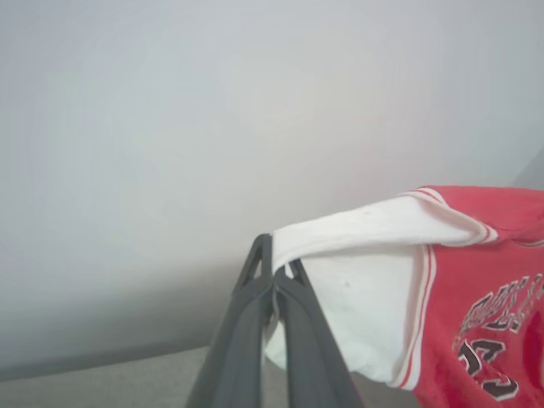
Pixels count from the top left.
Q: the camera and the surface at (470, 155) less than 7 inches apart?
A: No
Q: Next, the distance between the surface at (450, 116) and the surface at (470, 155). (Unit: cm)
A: It's about 8.4 centimetres.
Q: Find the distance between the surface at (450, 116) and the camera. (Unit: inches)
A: About 14.0 inches.
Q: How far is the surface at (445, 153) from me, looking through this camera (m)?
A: It's about 0.385 metres away.
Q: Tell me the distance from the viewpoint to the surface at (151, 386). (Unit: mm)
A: Close to 252 millimetres.
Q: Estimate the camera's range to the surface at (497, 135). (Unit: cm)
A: I'd estimate 39.5 centimetres.
